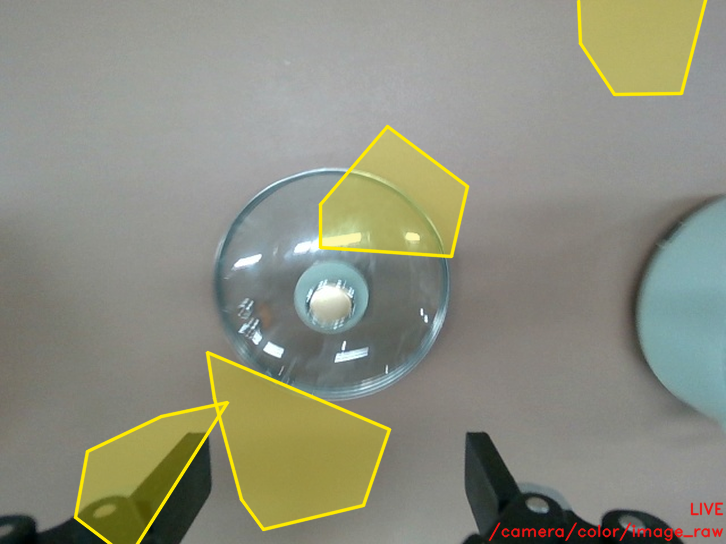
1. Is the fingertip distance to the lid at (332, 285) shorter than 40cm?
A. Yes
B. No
A
